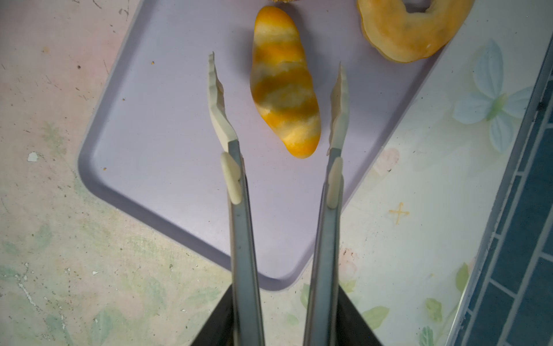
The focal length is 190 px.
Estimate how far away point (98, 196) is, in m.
0.208
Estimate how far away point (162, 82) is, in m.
0.201
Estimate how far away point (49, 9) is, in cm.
18.9
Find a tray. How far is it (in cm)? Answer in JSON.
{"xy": [148, 165], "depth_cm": 21.4}
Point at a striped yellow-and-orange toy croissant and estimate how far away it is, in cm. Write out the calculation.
Location: (281, 82)
Endpoints: (251, 90), (310, 76)
Span in pixels = √((310 − 251)² + (90 − 76)²) = 61 px
Physical span ≈ 5.4 cm
Distance from the camera = focal length × physical span ÷ span in pixels = 190 × 5.4 ÷ 61 = 16.8 cm
